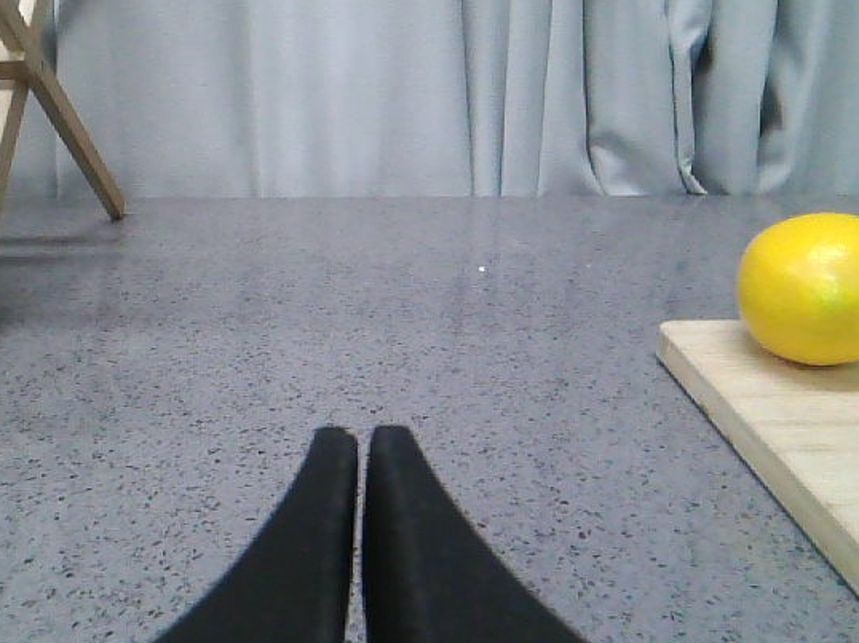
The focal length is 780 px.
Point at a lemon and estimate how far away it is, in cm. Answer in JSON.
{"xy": [807, 267], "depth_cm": 31.3}
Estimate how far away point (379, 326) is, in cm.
43.5
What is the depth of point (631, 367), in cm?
38.3
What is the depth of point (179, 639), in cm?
6.5
